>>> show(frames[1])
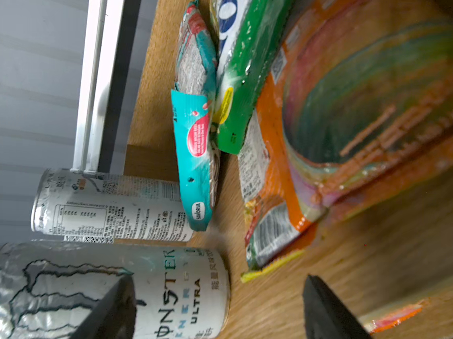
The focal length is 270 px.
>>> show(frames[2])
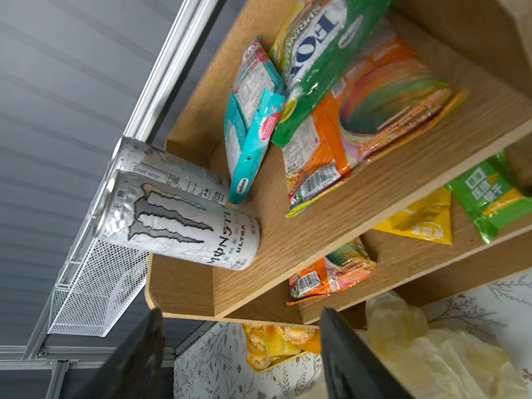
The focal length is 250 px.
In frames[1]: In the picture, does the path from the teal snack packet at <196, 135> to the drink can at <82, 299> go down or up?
down
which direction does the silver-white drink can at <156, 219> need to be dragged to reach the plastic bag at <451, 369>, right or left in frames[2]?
right
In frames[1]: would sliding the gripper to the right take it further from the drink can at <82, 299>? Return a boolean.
true
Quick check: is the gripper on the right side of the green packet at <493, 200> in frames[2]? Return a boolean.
false
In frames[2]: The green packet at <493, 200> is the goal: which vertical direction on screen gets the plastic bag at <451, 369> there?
up
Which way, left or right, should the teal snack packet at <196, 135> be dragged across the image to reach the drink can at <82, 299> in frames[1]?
left
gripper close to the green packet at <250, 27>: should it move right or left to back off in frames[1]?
left
